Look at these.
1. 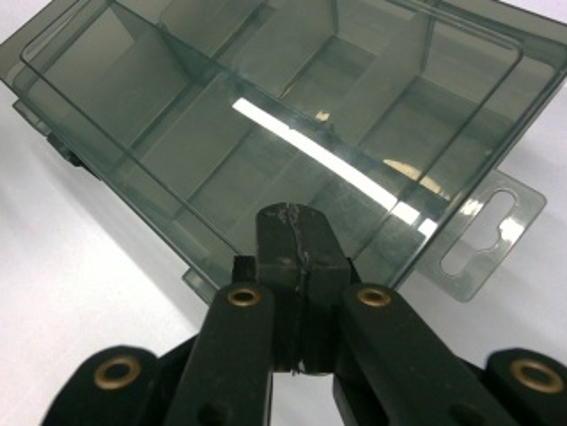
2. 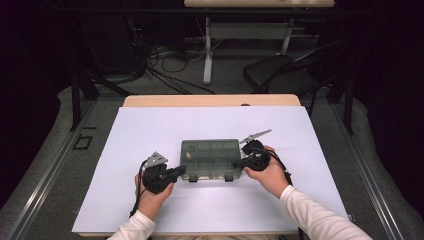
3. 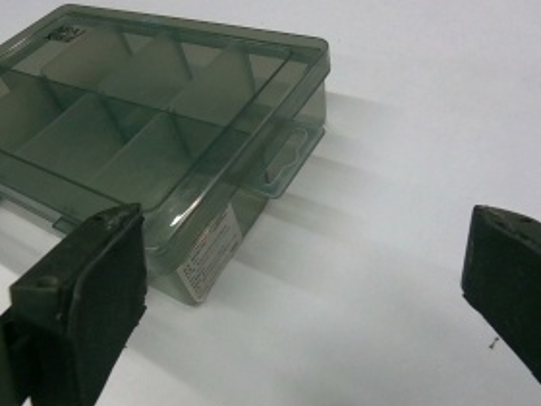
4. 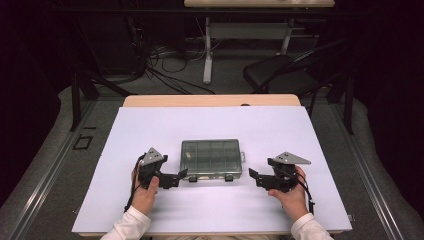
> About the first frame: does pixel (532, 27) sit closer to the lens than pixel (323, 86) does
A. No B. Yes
B
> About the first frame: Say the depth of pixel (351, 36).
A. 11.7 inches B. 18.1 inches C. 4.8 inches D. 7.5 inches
D
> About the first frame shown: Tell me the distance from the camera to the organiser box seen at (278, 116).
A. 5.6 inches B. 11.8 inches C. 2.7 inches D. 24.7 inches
A
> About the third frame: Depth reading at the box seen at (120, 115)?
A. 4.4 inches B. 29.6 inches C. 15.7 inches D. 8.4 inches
D
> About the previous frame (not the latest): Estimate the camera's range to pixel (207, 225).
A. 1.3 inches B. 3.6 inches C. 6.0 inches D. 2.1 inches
C
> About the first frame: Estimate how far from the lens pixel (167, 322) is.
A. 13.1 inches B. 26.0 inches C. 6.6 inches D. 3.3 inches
C
